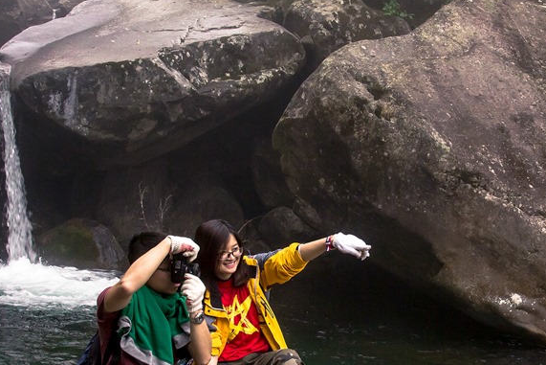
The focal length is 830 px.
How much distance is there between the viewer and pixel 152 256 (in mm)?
3609

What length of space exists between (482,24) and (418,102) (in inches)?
76.0

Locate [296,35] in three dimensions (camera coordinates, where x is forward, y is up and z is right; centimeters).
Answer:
(1303, 226, 38)

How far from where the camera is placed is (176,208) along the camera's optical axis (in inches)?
543

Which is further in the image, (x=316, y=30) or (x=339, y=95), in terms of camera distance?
(x=316, y=30)

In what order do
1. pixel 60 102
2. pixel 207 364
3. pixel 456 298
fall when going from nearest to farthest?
pixel 207 364, pixel 456 298, pixel 60 102

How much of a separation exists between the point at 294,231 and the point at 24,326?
4730 mm

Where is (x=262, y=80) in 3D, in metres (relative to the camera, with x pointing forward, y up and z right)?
(12.37, 1.49, -0.14)

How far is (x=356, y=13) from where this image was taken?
1305 centimetres

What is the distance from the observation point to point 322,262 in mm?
11881

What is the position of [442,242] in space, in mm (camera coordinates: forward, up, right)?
(8724, -644, 1812)

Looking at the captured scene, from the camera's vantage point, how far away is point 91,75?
11929 mm

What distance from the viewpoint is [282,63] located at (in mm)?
12601

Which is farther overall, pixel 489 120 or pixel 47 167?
pixel 47 167

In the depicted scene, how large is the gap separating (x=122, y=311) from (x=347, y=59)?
6.42 m

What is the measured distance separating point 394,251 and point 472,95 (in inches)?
80.3

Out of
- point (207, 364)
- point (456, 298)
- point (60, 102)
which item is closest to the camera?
point (207, 364)

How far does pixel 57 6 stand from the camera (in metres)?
19.9

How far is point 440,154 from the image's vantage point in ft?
29.2

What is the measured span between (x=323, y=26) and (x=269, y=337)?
9.22 m

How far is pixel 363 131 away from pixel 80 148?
5371mm

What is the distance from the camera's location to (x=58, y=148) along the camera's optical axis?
43.5 feet
